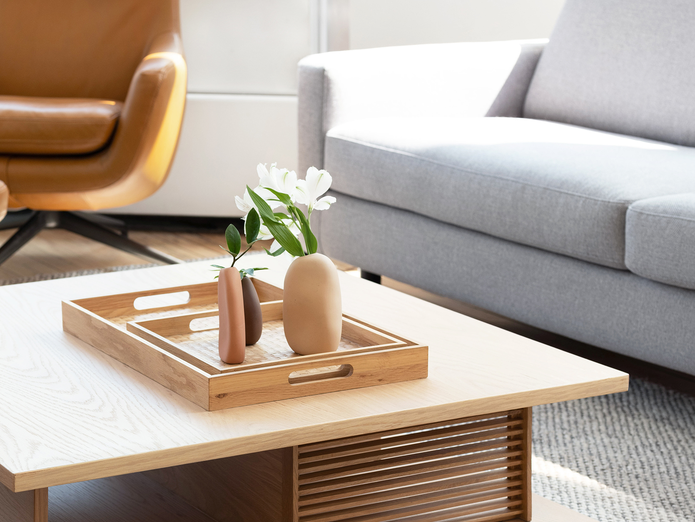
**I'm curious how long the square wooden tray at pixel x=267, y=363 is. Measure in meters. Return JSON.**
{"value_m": 0.52}

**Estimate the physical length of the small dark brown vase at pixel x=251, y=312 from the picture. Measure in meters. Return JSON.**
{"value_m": 0.10}

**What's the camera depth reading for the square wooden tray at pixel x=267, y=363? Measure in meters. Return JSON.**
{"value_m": 2.20}

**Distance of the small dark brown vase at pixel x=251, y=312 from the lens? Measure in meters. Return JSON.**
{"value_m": 2.34}

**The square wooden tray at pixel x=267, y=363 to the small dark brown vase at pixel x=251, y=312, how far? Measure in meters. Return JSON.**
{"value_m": 0.16}

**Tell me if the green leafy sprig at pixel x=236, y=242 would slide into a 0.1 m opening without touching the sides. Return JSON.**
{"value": true}

